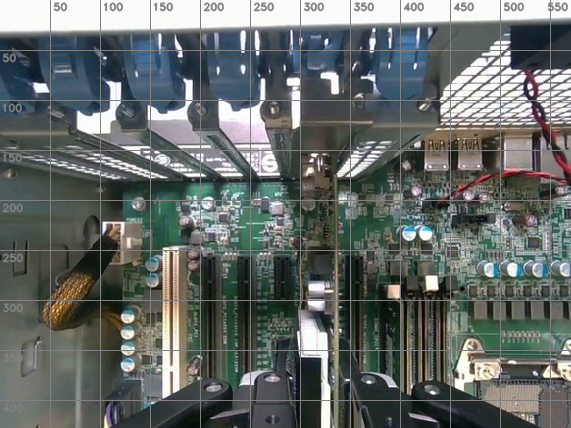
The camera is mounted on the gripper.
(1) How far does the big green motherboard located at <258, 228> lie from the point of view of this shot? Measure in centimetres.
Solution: 20.7 cm
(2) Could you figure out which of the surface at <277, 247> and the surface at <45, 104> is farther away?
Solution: the surface at <277, 247>
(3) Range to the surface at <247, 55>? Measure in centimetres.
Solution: 8.3 cm
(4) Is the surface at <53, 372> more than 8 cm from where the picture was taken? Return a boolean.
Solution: true
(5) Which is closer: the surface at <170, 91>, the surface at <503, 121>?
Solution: the surface at <170, 91>
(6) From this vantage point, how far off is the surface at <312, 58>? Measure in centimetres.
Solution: 8.8 cm
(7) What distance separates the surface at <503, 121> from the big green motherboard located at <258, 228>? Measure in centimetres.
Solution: 13.4 cm
